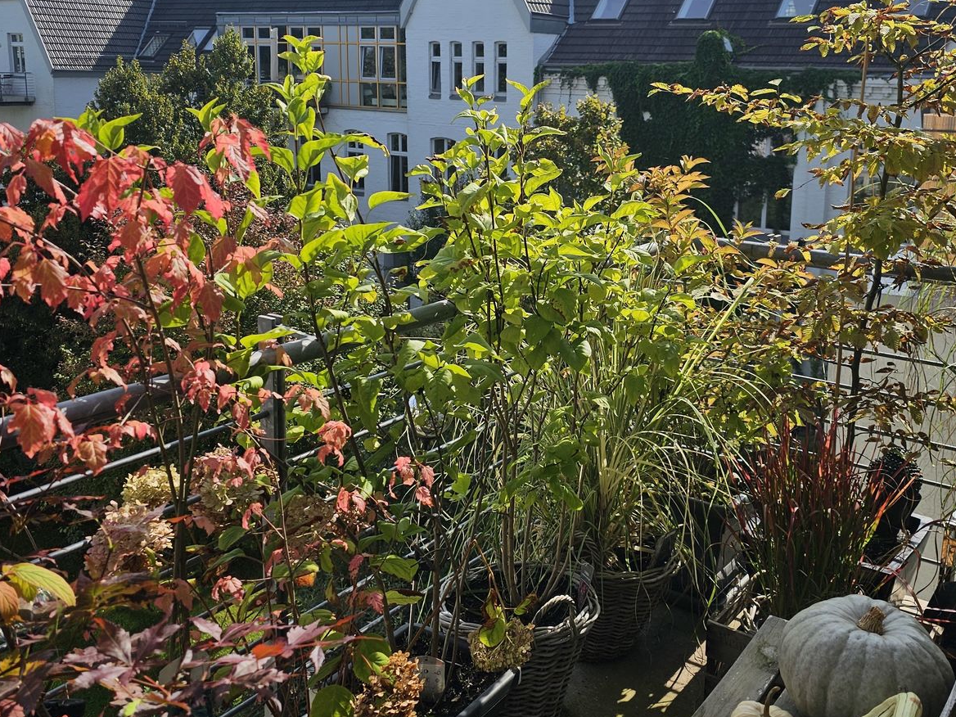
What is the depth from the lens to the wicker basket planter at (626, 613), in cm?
272.1
